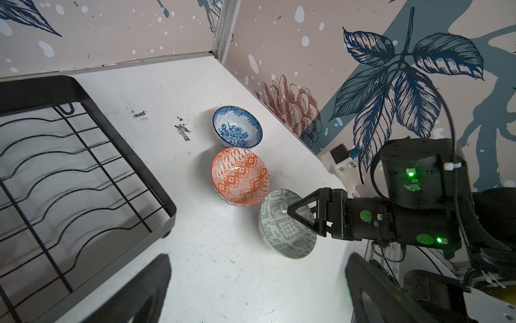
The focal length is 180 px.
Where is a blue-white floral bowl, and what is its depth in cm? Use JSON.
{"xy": [237, 127], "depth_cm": 46.3}
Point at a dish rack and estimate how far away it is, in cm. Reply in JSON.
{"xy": [86, 206], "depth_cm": 24.9}
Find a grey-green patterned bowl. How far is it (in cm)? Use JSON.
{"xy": [291, 239], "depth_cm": 35.7}
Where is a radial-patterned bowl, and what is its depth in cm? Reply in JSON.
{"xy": [239, 171], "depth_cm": 38.9}
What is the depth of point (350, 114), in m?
0.52
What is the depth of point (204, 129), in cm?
44.0
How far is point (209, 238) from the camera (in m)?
0.31
